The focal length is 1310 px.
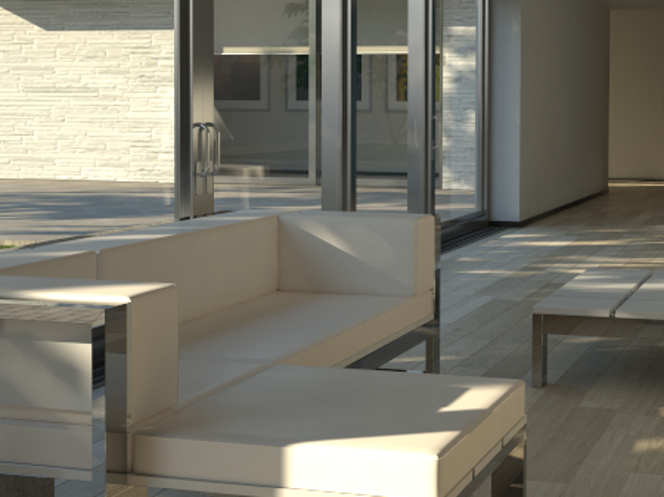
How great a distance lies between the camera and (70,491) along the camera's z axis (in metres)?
2.92

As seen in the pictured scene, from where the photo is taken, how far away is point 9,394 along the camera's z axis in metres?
2.94

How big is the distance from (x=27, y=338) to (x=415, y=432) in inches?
33.9

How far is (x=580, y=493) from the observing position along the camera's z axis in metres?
3.59

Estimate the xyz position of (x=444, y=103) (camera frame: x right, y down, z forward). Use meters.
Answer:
(0.87, -1.11, 9.99)

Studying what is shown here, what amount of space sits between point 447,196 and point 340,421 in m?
7.35

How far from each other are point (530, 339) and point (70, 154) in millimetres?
2242

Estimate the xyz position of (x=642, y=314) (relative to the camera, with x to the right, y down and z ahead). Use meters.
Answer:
(1.14, 0.25, 4.73)

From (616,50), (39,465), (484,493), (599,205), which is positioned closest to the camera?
(39,465)

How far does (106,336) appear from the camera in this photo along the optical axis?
2754 mm

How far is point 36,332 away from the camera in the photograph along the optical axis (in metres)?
2.91

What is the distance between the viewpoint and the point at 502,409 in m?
3.09

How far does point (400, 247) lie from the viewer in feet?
15.4

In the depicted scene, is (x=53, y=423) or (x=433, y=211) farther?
(x=433, y=211)

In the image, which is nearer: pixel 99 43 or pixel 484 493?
pixel 484 493

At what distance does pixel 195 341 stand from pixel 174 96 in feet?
6.42

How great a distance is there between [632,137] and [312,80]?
1168 cm

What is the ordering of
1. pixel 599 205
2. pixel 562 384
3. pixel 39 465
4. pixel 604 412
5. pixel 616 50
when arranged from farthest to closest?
1. pixel 616 50
2. pixel 599 205
3. pixel 562 384
4. pixel 604 412
5. pixel 39 465

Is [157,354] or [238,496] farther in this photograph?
[157,354]

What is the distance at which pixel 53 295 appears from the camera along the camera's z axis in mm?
2907

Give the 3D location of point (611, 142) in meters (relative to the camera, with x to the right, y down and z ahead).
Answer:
(3.90, -1.47, 17.96)

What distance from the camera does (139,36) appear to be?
5.29m

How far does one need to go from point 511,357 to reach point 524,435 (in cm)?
220
